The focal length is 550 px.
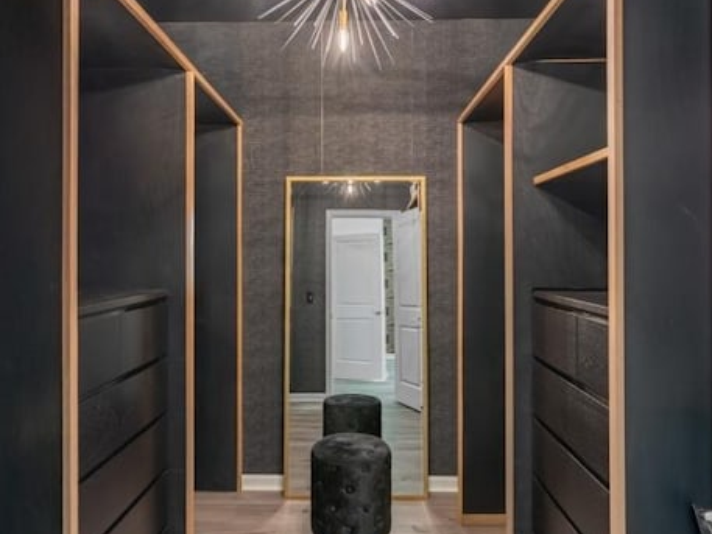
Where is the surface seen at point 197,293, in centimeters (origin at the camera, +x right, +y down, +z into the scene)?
(-94, 16, 326)

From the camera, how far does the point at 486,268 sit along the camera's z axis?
9.58 feet

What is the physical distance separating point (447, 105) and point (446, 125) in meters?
0.12

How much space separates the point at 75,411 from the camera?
1.27 metres

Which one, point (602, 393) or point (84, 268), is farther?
point (84, 268)

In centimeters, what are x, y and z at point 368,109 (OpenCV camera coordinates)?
(7, -94, 326)

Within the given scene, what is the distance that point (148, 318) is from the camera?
6.20 feet

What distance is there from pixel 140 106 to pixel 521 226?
1518 mm

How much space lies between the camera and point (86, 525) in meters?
1.41

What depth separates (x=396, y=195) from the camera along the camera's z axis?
3.24 m

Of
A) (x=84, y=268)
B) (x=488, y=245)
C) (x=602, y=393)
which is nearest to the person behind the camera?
(x=602, y=393)

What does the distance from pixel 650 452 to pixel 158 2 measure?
3158 millimetres

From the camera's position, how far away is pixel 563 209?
204 cm

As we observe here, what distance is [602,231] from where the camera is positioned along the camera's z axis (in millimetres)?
2042

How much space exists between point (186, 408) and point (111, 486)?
1.81ft

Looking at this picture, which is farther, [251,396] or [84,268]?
[251,396]

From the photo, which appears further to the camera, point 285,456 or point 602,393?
point 285,456

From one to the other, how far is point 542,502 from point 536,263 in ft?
2.72

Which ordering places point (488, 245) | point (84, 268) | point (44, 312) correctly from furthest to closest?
point (488, 245)
point (84, 268)
point (44, 312)

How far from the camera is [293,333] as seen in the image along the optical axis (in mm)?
3279

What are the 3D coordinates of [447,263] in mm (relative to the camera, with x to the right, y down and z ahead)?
(546, -20, 3268)

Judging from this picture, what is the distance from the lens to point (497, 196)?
2.92m

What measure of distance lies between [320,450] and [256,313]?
1.03 meters
